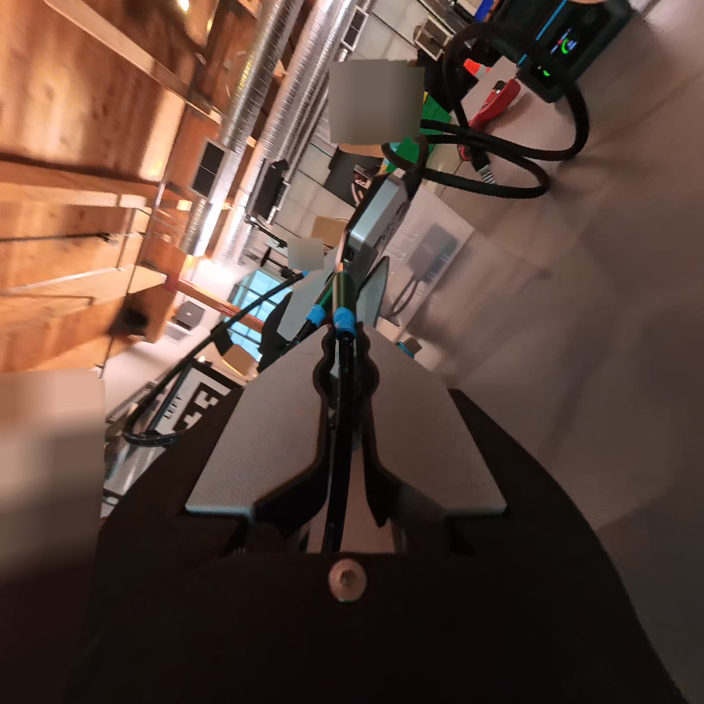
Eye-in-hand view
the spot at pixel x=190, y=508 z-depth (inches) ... 2.5
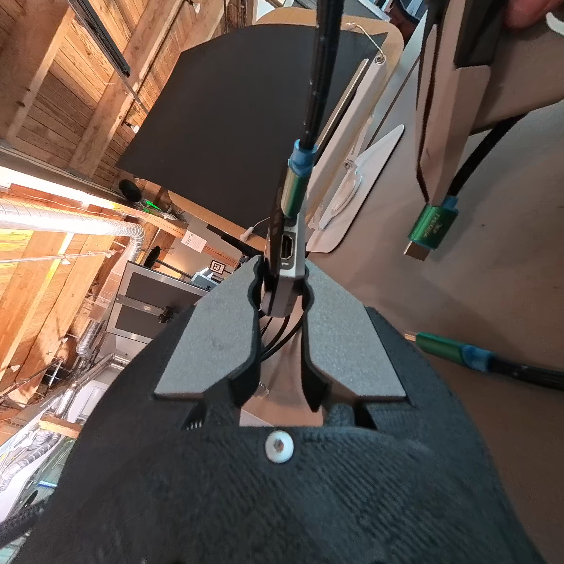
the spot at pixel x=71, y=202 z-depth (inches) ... 130.0
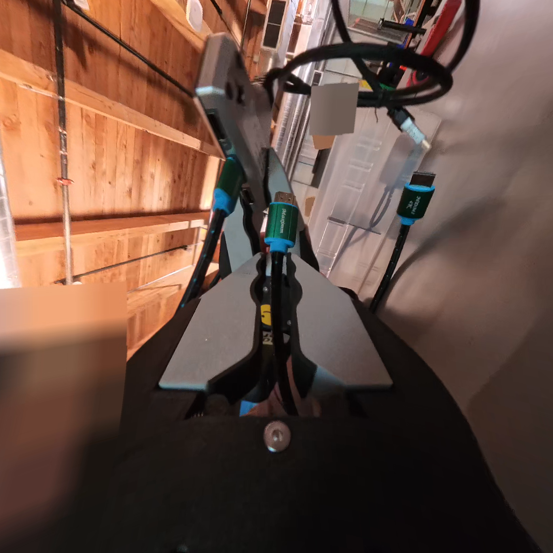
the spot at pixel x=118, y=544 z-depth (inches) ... 1.4
